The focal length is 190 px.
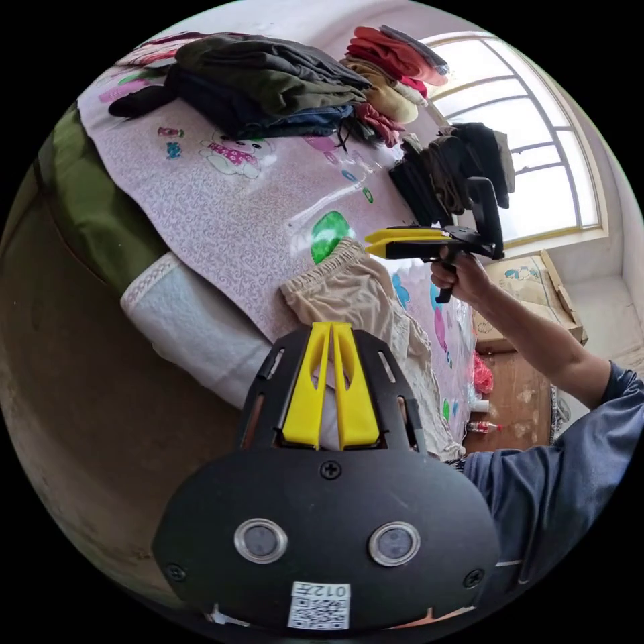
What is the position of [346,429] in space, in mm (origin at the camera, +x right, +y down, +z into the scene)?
(8, 38, 65)

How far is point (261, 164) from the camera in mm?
229

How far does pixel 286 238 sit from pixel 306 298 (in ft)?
0.294

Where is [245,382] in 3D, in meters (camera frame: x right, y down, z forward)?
(-0.088, 0.059, 0.194)

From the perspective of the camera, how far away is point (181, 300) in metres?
0.155

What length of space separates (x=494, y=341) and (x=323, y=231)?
186.6 cm

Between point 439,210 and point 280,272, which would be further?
point 439,210

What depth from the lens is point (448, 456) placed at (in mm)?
701

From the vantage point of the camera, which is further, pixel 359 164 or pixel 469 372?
pixel 469 372

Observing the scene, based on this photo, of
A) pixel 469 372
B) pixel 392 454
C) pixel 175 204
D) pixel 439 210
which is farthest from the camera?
pixel 469 372

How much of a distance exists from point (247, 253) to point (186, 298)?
8.5 centimetres

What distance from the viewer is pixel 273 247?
220mm

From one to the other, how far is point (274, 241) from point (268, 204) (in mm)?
67

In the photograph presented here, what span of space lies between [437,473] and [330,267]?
260mm

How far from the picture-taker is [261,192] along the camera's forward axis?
227 millimetres

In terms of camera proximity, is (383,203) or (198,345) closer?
(198,345)

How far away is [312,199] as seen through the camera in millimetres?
285

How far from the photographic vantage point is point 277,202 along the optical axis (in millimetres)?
238

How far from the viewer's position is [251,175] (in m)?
0.217

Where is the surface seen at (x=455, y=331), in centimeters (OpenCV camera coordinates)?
(72.5, 1.2, 90.5)

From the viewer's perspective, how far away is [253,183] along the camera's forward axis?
21.8 cm

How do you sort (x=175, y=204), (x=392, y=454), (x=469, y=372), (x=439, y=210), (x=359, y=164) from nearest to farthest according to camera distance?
(x=392, y=454) → (x=175, y=204) → (x=359, y=164) → (x=439, y=210) → (x=469, y=372)

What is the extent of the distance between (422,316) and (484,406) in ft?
4.072
